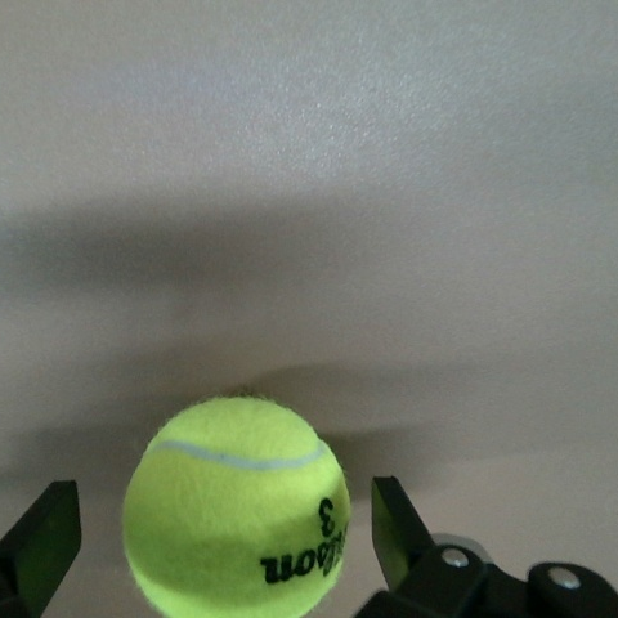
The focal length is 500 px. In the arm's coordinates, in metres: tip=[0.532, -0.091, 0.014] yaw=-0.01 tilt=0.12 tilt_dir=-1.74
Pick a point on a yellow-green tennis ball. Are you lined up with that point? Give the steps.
Yellow-green tennis ball: at (237, 514)
Going straight down, the gripper lands at: (226, 492)
Offset right in the image ≈ 0.006 m
Offset up in the image ≈ 0.016 m (as if seen from straight overhead; perspective puts the point's pixel below the landing spot)
Image right, in the arm's axes = (cos(yaw), sin(yaw)) = (cos(-0.01), sin(-0.01)) = (1.000, -0.010)
Image up, in the arm's axes = (-sin(yaw), cos(yaw)) = (0.010, 1.000)
Move = offset right * image right + offset up * image up = 0.006 * (1.000, -0.010) + 0.016 * (0.010, 1.000) = (0.006, 0.016) m
New position = tip + move = (0.532, -0.091) + (0.006, 0.016) = (0.538, -0.075) m
Distance to move = sqrt(0.006^2 + 0.016^2) = 0.017 m
Lined up (within 0.02 m)? 0.017 < 0.02, so yes
